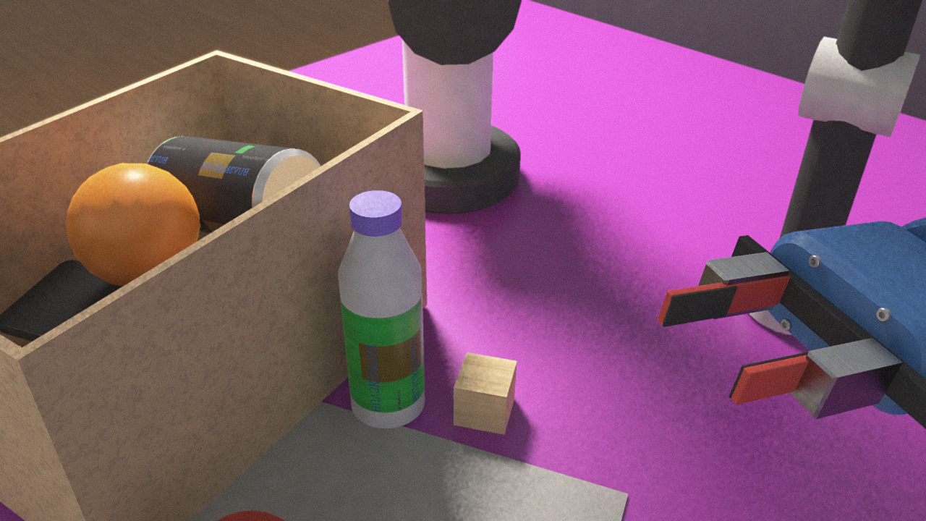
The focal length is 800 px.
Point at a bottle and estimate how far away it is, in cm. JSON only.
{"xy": [382, 314], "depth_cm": 48.1}
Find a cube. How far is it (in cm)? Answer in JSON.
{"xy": [485, 393], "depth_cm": 51.9}
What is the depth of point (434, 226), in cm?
74.4
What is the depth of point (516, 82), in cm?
102.2
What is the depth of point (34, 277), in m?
0.556
